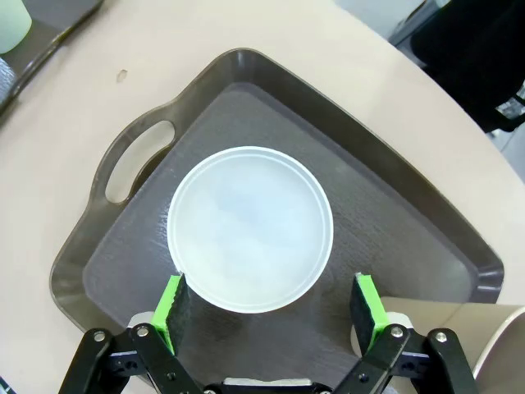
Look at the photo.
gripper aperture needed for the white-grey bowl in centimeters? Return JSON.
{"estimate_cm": 11.2}
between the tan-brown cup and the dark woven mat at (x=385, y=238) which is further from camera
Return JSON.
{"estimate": "dark woven mat"}
